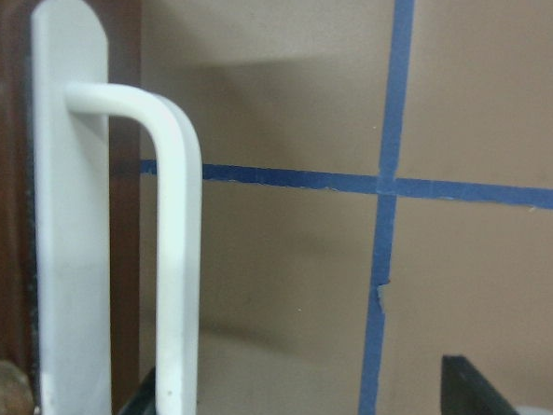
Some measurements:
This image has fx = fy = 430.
Is the point at (260, 103) nearer to the camera than the point at (540, 168), or the other way round? the point at (540, 168)
Tell me how far into the scene the point at (360, 148) sits, measured from the camera. Roughly is fine. 24 cm
Estimate the camera's range to the point at (267, 313). Roughly is fine. 26 cm
Distance, the point at (360, 148) to the point at (267, 313)? Roughly is fine. 11 cm
How far is the point at (515, 216) from me, looking through this camera? Roughly is fine. 22 cm
Of the point at (102, 112) and the point at (444, 285), which has the smaller depth? the point at (102, 112)
